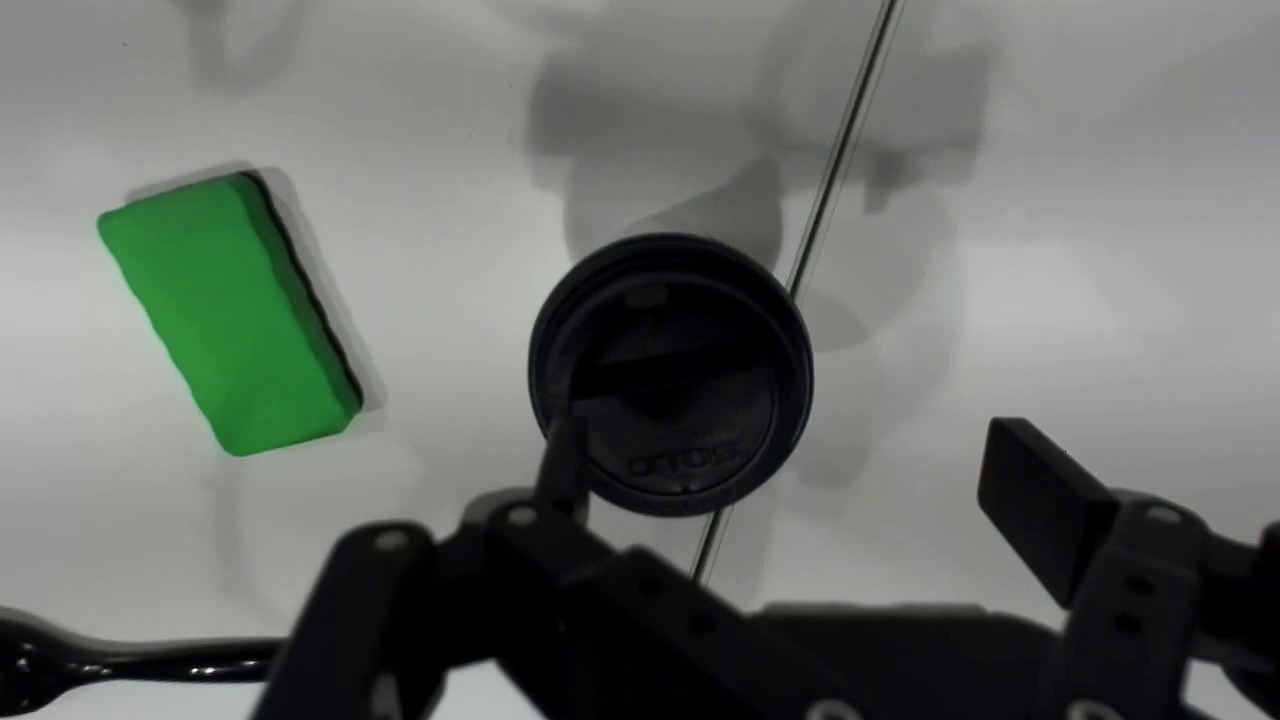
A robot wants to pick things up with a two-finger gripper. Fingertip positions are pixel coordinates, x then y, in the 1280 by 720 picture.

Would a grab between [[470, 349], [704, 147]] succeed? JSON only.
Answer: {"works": false, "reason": "slips"}

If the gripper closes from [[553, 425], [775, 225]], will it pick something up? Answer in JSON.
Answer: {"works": true}

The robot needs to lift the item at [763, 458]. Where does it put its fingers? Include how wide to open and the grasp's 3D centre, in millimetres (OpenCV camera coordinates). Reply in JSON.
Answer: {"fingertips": [[511, 362], [820, 324]], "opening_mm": 90, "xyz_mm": [6, -6, 213]}

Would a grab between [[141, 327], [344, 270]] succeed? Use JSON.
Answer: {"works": true}

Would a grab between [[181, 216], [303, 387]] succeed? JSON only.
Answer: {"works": false, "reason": "too_narrow"}

